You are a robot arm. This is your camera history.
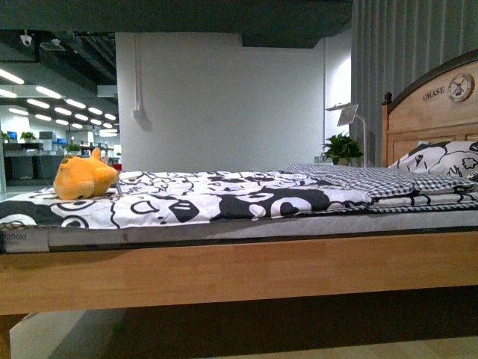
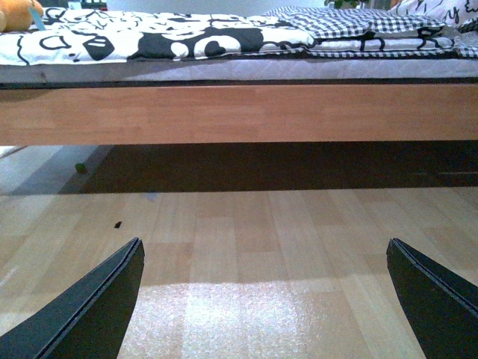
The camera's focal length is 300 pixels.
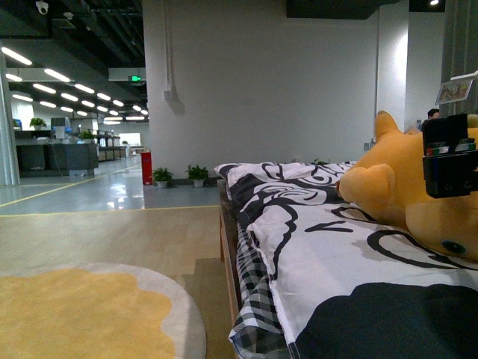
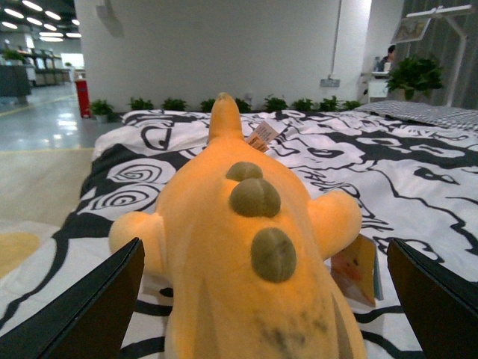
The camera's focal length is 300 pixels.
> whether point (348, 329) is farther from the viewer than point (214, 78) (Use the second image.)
No
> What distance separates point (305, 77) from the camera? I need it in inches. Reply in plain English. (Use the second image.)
The z-distance from the camera to point (305, 77) is 32.4 inches.
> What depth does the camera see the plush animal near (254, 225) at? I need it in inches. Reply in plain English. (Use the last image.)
The plush animal near (254, 225) lies at roughly 4.6 inches from the camera.
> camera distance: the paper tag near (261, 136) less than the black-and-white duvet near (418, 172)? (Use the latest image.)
Yes
